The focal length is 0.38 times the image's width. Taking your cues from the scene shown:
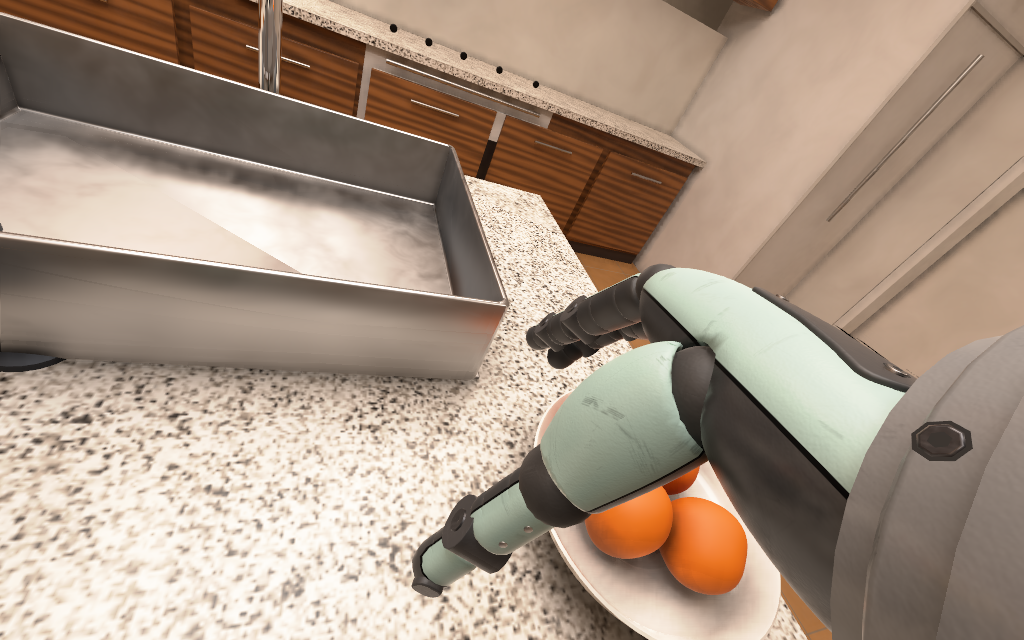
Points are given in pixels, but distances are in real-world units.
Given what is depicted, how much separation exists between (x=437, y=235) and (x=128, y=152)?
458 millimetres

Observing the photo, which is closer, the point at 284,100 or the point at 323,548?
the point at 323,548

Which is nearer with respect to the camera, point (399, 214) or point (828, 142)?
point (399, 214)

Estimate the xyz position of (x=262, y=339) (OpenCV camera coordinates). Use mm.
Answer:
(-243, 19, 402)

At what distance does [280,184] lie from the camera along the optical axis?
0.68m

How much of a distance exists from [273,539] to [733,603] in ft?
1.39

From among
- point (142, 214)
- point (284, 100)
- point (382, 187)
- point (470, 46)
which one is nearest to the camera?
point (142, 214)

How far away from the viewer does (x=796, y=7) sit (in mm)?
2408

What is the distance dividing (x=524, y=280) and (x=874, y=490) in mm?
724

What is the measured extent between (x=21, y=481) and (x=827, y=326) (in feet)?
1.57

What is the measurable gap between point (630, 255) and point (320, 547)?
331.2cm

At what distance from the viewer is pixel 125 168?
573mm

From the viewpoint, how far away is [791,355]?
0.06m

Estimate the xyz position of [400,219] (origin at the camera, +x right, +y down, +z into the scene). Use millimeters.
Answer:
(-201, -181, 741)

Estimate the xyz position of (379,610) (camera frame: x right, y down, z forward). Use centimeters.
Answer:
(-10.2, 22.3, 31.7)

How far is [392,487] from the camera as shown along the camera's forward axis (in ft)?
1.28

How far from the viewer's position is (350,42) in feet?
6.52

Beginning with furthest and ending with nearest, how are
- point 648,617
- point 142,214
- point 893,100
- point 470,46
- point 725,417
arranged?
1. point 470,46
2. point 893,100
3. point 142,214
4. point 648,617
5. point 725,417

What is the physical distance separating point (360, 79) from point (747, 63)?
2407 mm

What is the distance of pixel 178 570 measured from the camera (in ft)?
0.96

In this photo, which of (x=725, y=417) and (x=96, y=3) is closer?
(x=725, y=417)

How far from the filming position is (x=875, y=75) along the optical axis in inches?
78.93

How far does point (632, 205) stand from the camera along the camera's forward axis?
117.54 inches
